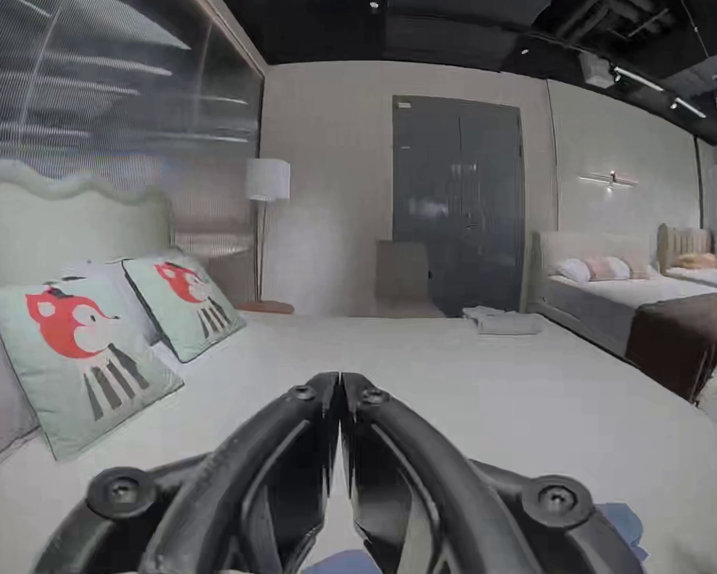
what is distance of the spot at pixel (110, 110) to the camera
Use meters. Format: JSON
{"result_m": 0.82}
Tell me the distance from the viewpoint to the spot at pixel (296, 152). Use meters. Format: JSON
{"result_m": 2.73}
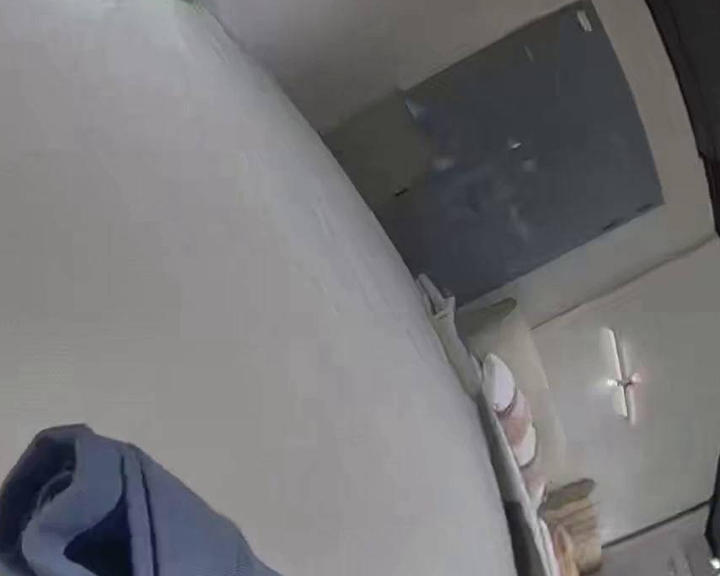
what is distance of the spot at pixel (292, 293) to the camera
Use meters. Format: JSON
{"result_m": 0.44}
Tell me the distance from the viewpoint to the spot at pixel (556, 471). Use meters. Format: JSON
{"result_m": 4.08}
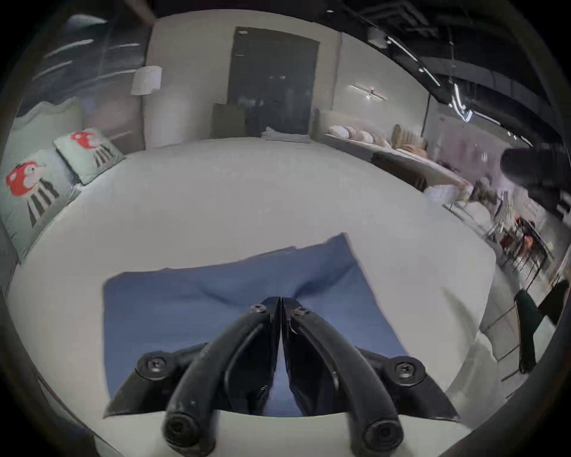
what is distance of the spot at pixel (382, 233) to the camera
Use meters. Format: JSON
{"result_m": 0.27}
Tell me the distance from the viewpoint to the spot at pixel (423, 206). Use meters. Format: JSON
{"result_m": 0.43}
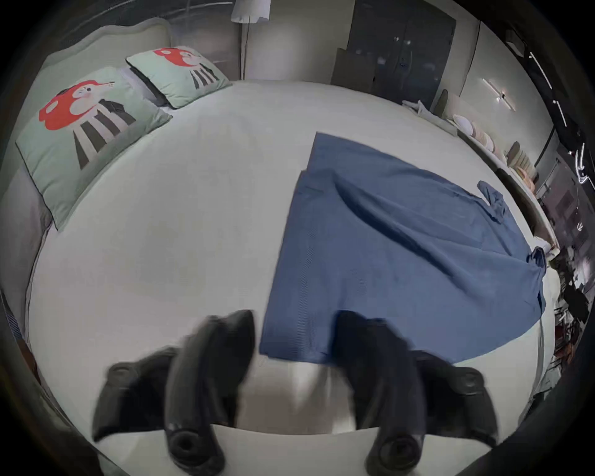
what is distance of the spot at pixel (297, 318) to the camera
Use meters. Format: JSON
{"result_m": 0.11}
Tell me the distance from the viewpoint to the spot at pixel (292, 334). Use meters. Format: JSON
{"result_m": 0.11}
